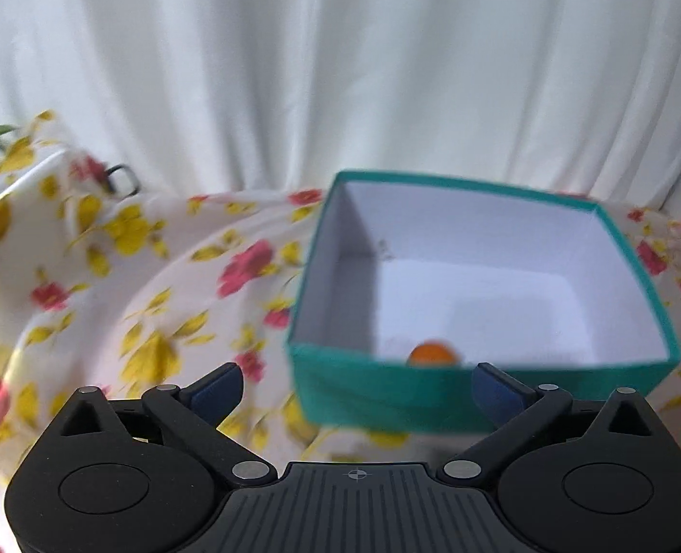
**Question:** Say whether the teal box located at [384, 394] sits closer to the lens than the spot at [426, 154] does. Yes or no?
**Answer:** yes

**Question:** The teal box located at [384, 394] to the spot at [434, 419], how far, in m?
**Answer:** Best guess: 0.052 metres.

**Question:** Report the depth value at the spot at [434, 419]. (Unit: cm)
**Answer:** It's 23.1 centimetres away.

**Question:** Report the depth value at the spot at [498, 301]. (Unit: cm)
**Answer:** Close to 35.4 centimetres.

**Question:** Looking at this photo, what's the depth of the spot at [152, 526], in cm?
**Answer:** 4.1 centimetres or so.

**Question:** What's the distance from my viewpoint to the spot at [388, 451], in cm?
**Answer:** It's 24.8 centimetres away.

